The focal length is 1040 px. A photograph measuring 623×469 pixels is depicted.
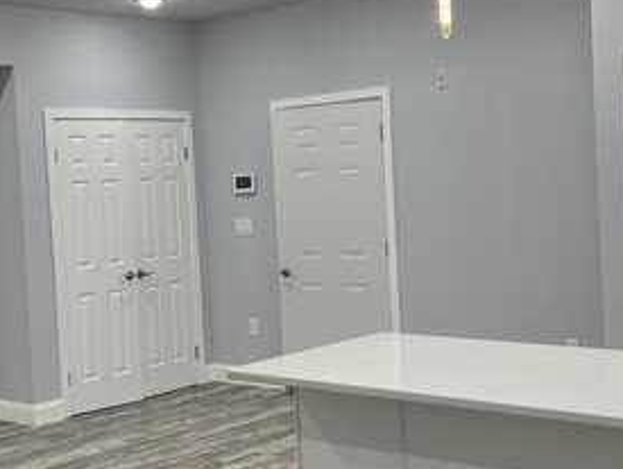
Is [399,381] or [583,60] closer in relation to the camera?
[399,381]

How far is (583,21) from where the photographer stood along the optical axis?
580cm

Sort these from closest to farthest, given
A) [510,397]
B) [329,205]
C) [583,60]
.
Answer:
1. [510,397]
2. [583,60]
3. [329,205]

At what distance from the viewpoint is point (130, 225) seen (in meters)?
7.23

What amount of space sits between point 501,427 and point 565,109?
3.40m

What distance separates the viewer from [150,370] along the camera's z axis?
7.39 m

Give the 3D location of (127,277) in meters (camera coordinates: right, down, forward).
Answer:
(-1.28, 0.30, 7.20)

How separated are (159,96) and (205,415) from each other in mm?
2329

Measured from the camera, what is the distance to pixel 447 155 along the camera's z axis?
643cm

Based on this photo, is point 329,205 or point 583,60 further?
point 329,205

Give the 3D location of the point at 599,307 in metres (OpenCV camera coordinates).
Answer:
(1.58, 0.40, 5.83)

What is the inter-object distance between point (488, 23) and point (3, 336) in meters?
3.64

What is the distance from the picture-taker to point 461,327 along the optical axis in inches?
254

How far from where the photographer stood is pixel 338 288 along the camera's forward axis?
7.00 meters

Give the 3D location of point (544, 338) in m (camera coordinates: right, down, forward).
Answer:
(1.33, 0.60, 6.06)

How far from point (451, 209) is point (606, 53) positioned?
1.61 m

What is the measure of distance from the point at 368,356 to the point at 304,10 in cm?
416

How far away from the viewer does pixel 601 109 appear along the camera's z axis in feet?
16.8

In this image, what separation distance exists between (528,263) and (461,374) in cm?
320

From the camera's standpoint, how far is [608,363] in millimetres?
3081

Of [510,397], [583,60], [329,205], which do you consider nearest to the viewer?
[510,397]

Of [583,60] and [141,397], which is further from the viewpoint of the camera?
[141,397]

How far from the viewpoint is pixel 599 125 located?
17.0 ft
